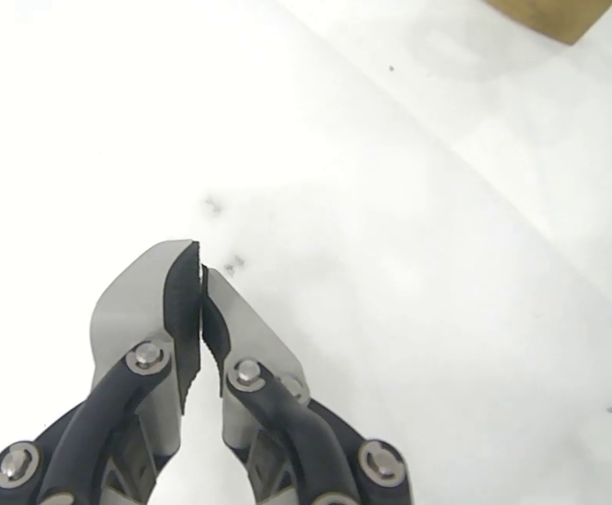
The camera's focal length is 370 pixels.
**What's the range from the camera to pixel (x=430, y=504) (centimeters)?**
About 15.2 cm.

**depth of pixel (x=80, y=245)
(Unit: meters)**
Approximately 0.169 m.

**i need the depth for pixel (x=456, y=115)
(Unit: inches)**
The camera is 6.1 in from pixel (x=456, y=115).

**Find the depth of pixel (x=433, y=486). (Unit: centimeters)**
The camera is 15.3 cm from pixel (x=433, y=486).

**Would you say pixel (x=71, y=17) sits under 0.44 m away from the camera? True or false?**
true

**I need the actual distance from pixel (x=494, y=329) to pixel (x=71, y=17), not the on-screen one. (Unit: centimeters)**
About 24.6 cm apart.

